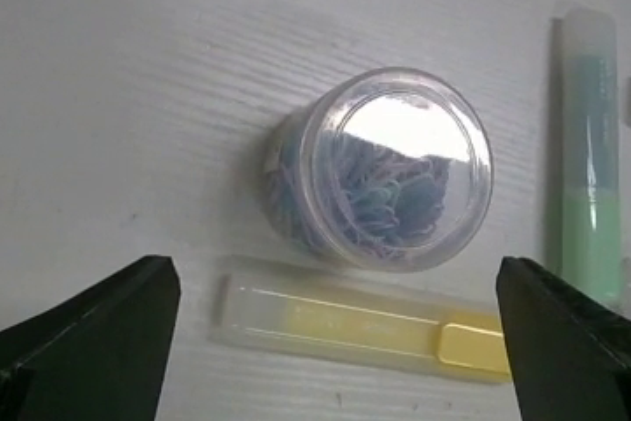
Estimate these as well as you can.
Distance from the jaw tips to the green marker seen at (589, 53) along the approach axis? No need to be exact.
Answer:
About 134 mm.
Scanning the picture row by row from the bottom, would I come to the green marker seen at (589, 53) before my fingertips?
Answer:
No.
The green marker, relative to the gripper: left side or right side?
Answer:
Right.
